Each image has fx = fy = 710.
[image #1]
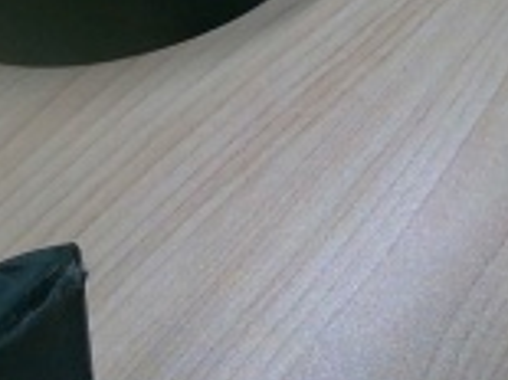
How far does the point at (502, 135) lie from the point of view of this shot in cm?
Close to 16.6 cm.
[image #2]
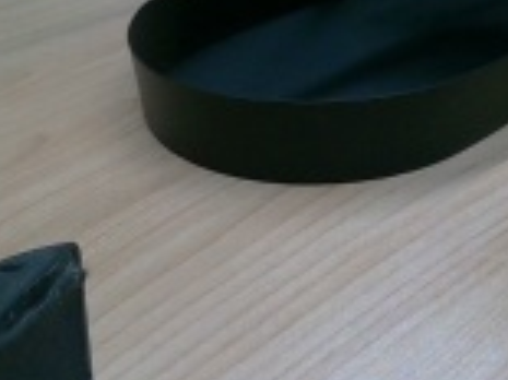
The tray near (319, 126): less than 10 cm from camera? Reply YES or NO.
NO.
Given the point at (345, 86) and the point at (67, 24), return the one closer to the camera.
It looks like the point at (345, 86) is nearer.
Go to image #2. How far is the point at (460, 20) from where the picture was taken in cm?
Approximately 33.6 cm.
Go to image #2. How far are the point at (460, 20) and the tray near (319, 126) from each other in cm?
14.7 cm or so.
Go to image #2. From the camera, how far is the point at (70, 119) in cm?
The point at (70, 119) sits about 28.8 cm away.
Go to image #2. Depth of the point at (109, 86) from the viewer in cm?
It's about 31.2 cm away.
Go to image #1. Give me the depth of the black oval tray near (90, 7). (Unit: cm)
20.2 cm from the camera.
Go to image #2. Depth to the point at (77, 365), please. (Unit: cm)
Roughly 9.1 cm from the viewpoint.
